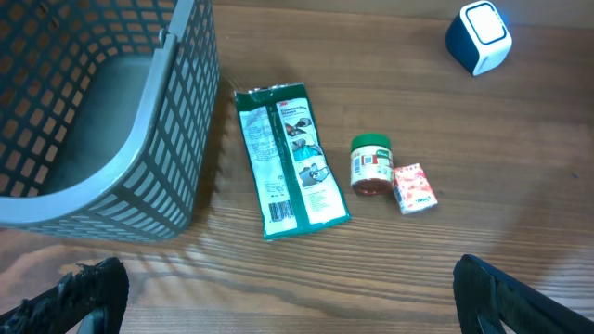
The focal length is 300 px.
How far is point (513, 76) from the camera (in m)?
0.635
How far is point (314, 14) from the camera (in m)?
0.704
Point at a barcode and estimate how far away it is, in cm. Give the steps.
Location: (281, 210)
Endpoints: (270, 213), (292, 207)
Size in pixels = √((292 − 270)² + (213 − 207)²) = 23 px
True size ≈ 3.5 cm
Distance from the camera = focal length × true size / size in pixels = 300 × 3.5 / 23 = 45.7 cm
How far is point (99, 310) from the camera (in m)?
0.076
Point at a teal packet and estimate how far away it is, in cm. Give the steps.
Location: (300, 194)
Endpoints: (251, 167), (322, 152)
Size in pixels = √((322 − 251)² + (167 − 152)²) = 73 px
True size ≈ 12.2 cm
Distance from the camera = focal length × true size / size in pixels = 300 × 12.2 / 73 = 50.1 cm
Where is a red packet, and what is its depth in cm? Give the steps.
Location: (413, 191)
Endpoints: (404, 167), (420, 210)
Size in pixels = √((420 − 404)² + (210 − 167)²) = 46 px
True size ≈ 7.3 cm
Distance from the camera = focal length × true size / size in pixels = 300 × 7.3 / 46 = 47.6 cm
